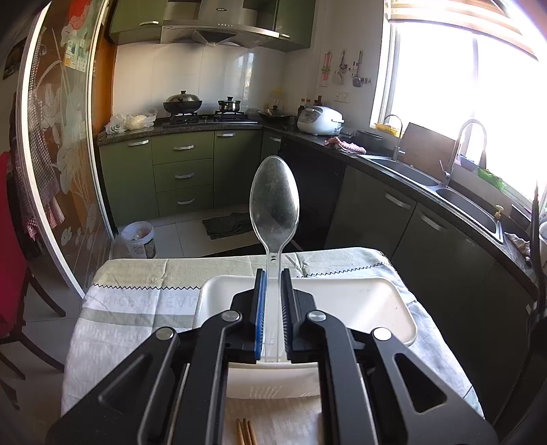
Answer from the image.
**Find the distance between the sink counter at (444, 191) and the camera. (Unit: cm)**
78.5cm

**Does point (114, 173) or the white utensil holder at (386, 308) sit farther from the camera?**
Point (114, 173)

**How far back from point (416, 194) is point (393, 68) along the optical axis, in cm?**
41.2cm

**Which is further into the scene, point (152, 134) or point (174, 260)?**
Point (152, 134)

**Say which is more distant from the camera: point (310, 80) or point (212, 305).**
Point (310, 80)

